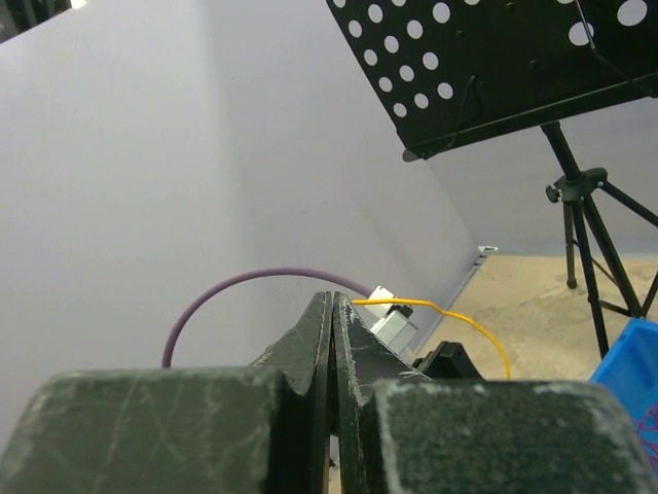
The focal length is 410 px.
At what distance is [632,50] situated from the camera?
0.372 meters

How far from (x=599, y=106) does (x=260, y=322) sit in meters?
0.642

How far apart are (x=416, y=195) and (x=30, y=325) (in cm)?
81.3

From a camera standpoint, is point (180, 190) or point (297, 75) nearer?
point (180, 190)

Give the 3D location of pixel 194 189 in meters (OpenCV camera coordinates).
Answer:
(-0.257, -0.115, 0.730)

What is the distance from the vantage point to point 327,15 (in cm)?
86.0

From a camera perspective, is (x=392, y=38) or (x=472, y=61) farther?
(x=392, y=38)

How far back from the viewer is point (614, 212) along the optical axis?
2.505ft

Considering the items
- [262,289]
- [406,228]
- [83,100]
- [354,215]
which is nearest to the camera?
[83,100]

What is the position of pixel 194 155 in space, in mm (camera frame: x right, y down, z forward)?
(-257, -176, 729)

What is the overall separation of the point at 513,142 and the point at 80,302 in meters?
0.845

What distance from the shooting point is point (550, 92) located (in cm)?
44.4

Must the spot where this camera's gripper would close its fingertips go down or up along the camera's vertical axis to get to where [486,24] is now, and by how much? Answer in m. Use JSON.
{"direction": "up", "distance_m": 0.271}

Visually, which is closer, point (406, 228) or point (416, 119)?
point (416, 119)

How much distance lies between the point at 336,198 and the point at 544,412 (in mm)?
863

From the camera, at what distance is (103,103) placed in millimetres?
653

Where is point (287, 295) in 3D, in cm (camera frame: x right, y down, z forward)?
(-10.2, 8.7, 82.9)

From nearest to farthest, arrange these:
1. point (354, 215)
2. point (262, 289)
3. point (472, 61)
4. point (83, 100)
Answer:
1. point (472, 61)
2. point (83, 100)
3. point (262, 289)
4. point (354, 215)

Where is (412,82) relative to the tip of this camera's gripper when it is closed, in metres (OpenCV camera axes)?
(0.106, -0.254, 0.408)

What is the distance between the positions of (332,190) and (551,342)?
20.54 inches

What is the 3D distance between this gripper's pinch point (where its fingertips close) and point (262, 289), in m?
0.671

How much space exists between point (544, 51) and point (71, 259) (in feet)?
2.332

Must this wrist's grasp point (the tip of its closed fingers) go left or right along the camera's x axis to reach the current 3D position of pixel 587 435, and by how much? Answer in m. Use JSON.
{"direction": "right", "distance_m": 0.020}

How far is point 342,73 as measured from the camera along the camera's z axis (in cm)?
88.2

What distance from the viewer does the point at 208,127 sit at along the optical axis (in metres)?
0.740

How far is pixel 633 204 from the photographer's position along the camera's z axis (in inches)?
21.80

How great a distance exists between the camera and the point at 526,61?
44.0cm
